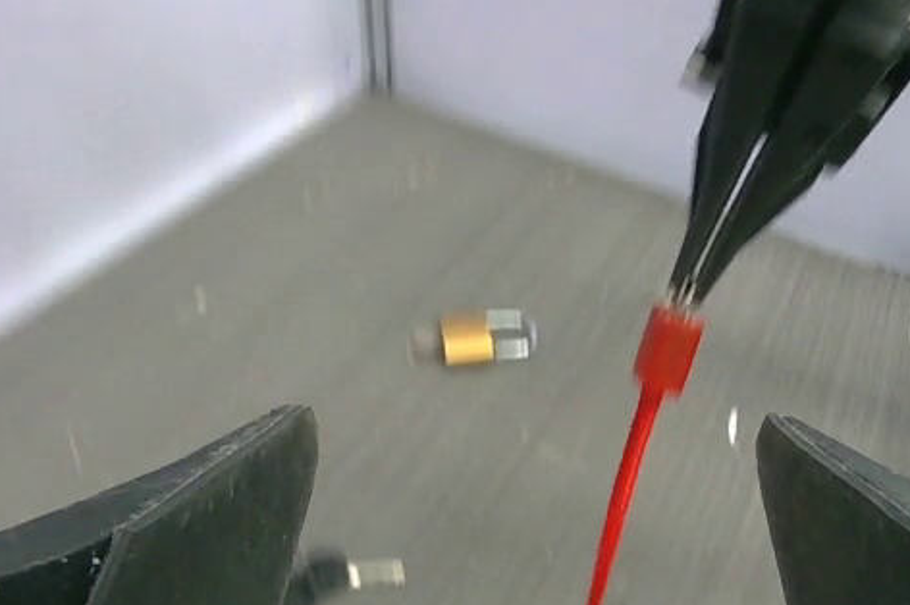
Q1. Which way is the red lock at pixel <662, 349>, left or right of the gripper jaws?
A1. right

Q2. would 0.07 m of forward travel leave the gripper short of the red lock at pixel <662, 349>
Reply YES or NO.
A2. YES

